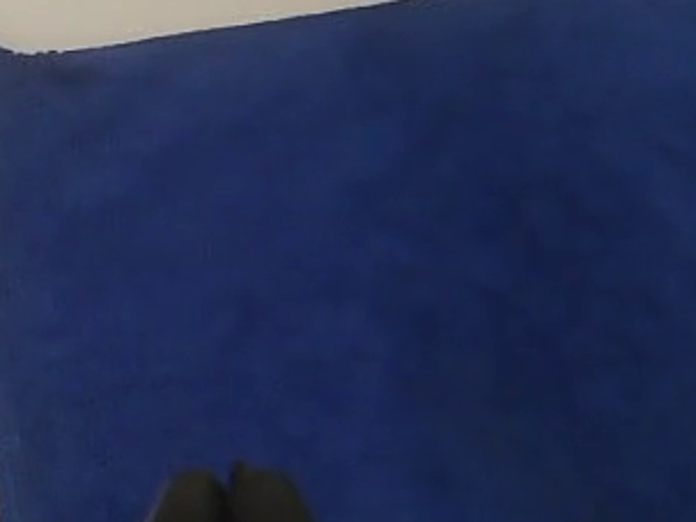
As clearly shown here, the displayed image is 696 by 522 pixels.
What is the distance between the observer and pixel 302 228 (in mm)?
393

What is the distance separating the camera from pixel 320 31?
0.431 meters

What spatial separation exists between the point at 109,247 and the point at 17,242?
3.1 cm

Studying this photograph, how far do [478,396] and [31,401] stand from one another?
0.473 ft

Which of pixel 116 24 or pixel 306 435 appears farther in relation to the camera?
pixel 116 24

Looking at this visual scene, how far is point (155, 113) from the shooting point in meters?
0.404

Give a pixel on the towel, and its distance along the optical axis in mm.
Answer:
(465, 329), 384 mm

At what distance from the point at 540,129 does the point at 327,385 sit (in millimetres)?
129

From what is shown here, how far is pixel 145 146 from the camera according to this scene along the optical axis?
397mm

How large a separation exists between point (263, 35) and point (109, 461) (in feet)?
0.571

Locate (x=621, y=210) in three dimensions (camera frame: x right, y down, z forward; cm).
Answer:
(9.5, -1.8, 41.4)

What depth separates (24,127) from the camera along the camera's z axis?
0.393 meters

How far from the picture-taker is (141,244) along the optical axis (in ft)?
1.245

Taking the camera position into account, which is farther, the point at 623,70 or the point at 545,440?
the point at 623,70

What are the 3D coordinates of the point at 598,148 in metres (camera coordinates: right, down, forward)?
(0.089, -0.041, 0.423)

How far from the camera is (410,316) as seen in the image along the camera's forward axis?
1.259ft

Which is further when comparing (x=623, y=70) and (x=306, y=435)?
(x=623, y=70)

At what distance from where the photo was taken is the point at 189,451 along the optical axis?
0.352 metres
